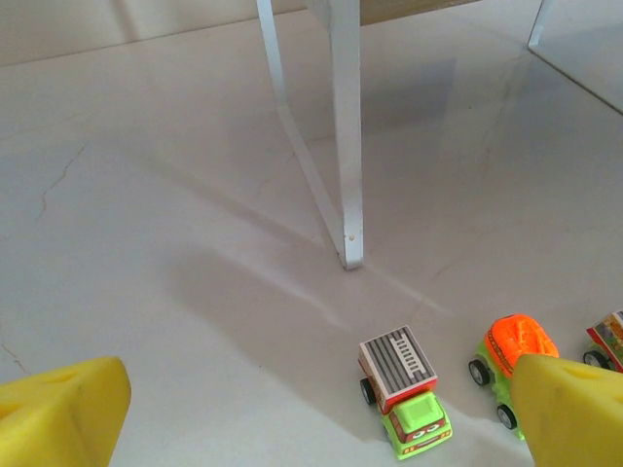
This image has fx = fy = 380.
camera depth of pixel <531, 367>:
8.6 centimetres.
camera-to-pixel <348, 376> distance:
21.0 centimetres.
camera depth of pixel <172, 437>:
19.7 centimetres.
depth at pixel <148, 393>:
21.2 centimetres.
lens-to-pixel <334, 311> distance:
23.5 centimetres.
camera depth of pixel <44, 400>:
7.0 centimetres.
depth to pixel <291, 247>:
26.9 centimetres.
